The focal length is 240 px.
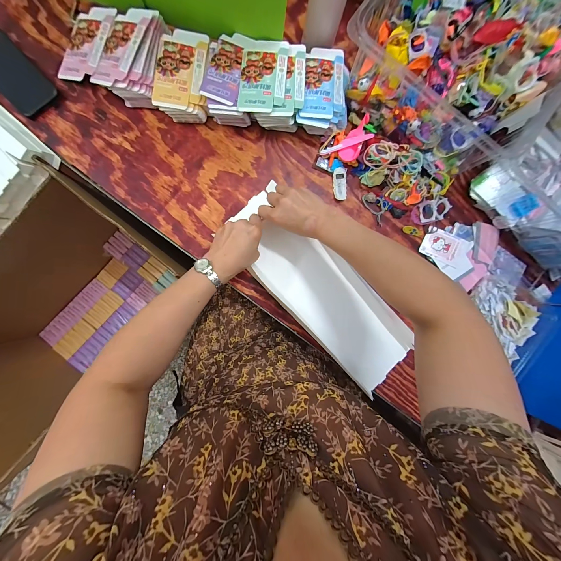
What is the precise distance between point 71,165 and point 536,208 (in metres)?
0.97

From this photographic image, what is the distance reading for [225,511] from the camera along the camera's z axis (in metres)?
0.17

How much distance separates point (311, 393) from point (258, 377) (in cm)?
13.9

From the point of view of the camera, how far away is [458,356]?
247 millimetres

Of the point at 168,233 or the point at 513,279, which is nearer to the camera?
the point at 168,233

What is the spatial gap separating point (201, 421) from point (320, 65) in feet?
2.04

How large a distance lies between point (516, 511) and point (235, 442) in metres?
0.20

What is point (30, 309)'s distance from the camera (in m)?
0.67

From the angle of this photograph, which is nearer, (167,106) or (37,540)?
(37,540)

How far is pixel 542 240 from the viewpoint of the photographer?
513 millimetres

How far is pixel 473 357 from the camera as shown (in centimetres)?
24.1

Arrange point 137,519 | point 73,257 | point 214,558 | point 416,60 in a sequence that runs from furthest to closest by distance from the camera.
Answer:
point 73,257
point 416,60
point 137,519
point 214,558

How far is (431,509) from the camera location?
0.17m

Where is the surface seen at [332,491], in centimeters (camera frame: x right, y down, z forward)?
(3.9, 16.0, 18.0)

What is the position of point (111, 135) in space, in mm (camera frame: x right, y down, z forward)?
(-326, -279, 458)

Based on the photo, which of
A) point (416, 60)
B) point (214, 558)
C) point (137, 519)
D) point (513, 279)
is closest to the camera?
point (214, 558)

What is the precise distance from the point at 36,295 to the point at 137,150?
0.52m

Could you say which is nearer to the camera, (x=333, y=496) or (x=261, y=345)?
(x=333, y=496)

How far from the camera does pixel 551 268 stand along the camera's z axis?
55.7cm

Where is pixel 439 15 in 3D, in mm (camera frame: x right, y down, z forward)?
(280, -465, 417)

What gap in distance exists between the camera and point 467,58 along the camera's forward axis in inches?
17.22

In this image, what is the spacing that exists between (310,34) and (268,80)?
15.9 centimetres

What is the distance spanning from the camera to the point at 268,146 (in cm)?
49.1
